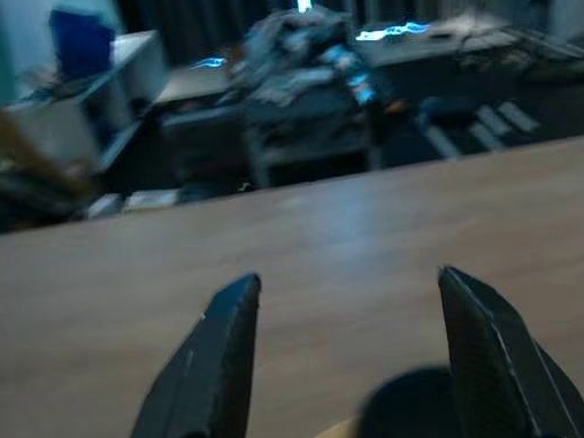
Find how much deeper the spot at pixel (x=453, y=297) is than the spot at pixel (x=500, y=382) in this image. Give it in centimeters. Number only. 2.6
What's the distance from my viewpoint to the spot at pixel (x=502, y=358) (centimeters)? Number only. 7.3
How far away does the spot at pixel (x=351, y=81) sit from the point where this was shot (centimeters)? Number only. 140.9
Need depth of the spot at pixel (x=196, y=332) from the camera. Give it in centimeters. Number only. 8.5
What is the distance between the camera and the spot at pixel (x=245, y=413) (centimeters)? Number only. 8.7
What's the depth of the spot at pixel (x=579, y=410) in this frame (centimeters)? Number only. 6.6
